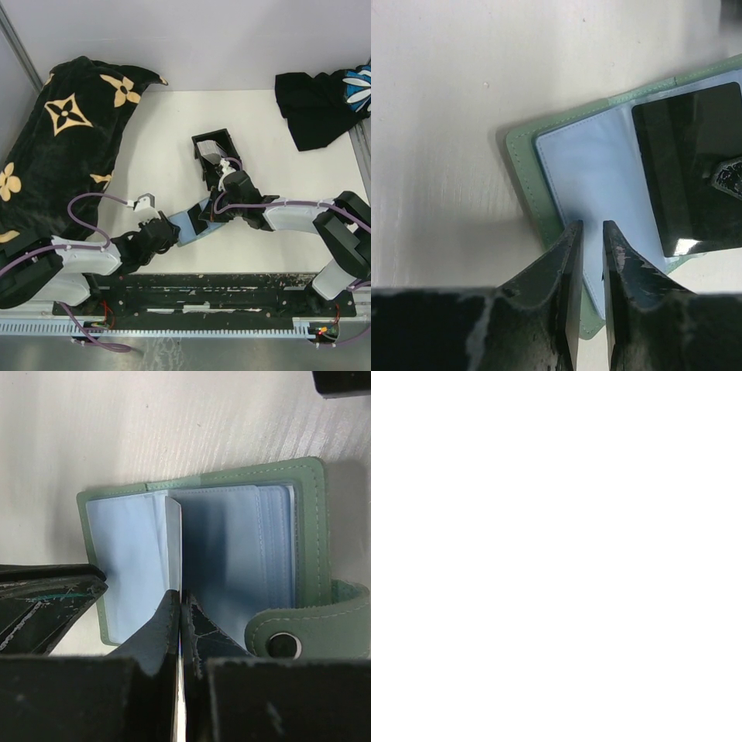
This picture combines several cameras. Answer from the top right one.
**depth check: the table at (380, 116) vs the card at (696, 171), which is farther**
The card

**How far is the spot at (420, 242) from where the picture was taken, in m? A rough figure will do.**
0.13 metres

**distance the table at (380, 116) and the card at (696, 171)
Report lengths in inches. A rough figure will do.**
6 inches

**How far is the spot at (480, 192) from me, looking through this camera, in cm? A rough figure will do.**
14 centimetres

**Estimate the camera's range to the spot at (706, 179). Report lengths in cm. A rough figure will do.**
17 centimetres

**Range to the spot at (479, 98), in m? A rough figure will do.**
0.14 metres

